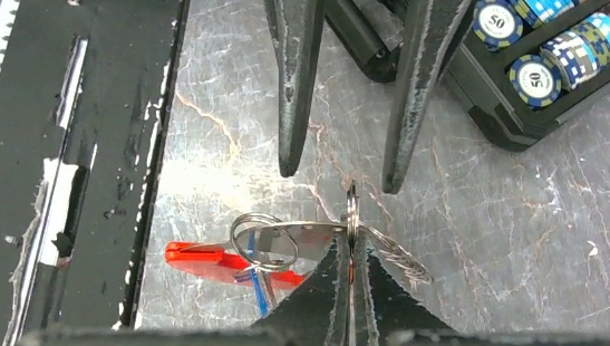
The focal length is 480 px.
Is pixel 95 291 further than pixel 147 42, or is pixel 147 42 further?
pixel 147 42

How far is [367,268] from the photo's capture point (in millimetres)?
109

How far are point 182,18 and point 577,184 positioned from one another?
339 mm

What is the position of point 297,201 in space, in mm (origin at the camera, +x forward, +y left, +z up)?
(353, 5, -21)

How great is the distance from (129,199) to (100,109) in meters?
0.070

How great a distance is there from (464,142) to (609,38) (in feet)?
0.411

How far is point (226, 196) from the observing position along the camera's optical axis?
35.3 centimetres

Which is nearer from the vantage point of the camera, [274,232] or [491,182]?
[274,232]

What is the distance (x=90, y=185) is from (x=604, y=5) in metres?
0.399

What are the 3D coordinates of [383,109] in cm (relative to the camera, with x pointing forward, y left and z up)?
(37.6, -6.2, 4.9)

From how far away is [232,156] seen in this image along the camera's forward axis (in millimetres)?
361

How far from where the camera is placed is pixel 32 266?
33.3cm

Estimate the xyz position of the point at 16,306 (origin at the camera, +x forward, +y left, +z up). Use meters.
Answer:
(0.323, 0.182, -0.085)

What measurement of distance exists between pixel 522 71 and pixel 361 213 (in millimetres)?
154

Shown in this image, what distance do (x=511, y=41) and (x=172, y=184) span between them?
26.3 centimetres

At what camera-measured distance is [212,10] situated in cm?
39.6

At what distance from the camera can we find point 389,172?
0.136m

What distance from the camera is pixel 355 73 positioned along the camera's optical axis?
1.261 ft

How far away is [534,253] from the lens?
13.64 inches

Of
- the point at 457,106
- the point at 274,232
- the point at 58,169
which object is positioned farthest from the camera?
the point at 457,106

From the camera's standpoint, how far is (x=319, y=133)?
1.210 ft

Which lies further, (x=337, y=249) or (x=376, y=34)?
(x=376, y=34)

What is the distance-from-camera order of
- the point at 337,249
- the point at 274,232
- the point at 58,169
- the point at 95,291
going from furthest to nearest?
the point at 58,169
the point at 95,291
the point at 274,232
the point at 337,249
